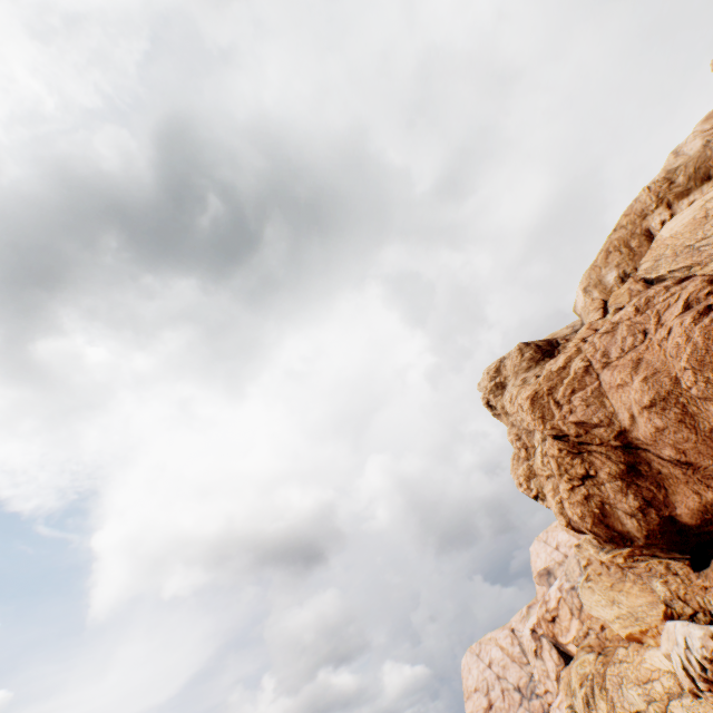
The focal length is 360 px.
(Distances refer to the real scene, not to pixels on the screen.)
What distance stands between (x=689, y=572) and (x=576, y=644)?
118ft

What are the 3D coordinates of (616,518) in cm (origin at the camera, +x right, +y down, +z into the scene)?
(1593, 992, 2183)

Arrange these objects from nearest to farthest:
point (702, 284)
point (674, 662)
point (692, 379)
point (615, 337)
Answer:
1. point (692, 379)
2. point (702, 284)
3. point (615, 337)
4. point (674, 662)

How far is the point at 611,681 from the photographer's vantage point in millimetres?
59250

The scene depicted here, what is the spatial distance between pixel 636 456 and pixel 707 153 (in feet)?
79.7

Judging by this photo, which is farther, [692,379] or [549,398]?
[549,398]

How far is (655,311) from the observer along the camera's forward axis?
20328mm

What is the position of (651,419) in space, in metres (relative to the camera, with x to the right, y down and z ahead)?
(15.87, 3.39, 19.20)

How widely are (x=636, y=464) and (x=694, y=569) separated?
772 centimetres

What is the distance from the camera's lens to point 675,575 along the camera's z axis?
5134cm

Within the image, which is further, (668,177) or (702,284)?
(668,177)

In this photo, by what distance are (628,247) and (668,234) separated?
4663 mm

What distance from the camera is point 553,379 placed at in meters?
24.6

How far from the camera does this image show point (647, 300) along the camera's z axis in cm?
2089

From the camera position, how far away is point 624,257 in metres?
30.2

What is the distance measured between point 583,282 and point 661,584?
5178cm

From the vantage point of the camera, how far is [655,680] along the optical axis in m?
54.5

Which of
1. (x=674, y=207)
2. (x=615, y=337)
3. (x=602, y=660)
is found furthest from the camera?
(x=602, y=660)

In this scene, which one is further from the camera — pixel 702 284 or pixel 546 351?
pixel 546 351

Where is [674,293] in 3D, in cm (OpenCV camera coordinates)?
(1773, -351, 1988)

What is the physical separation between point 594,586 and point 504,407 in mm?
54177

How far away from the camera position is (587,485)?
22797mm

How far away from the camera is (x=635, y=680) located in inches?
2223
